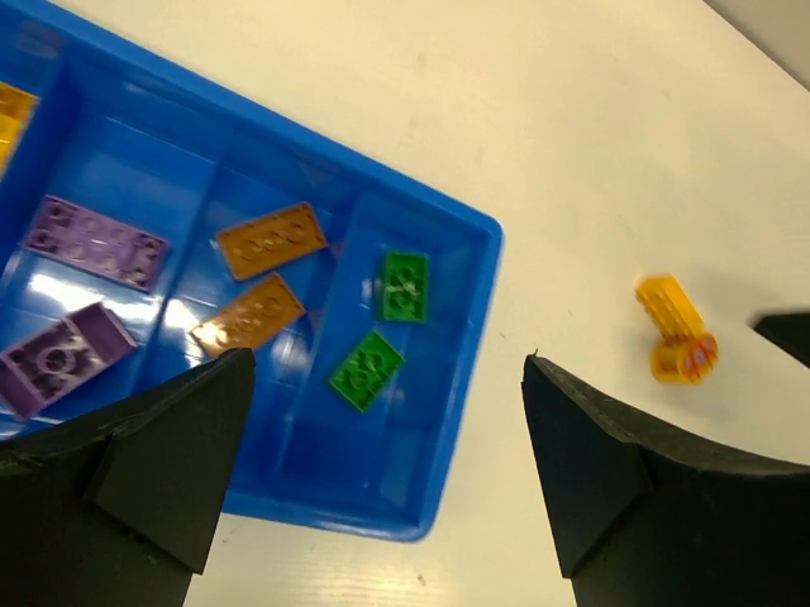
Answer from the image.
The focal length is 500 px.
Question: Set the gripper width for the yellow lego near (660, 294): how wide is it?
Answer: 36 mm

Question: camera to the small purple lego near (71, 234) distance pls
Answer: 265 mm

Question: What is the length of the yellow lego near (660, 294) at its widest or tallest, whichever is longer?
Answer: 70 mm

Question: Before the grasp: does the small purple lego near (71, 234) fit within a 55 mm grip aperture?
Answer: yes

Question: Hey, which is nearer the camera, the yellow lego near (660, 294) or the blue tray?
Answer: the blue tray

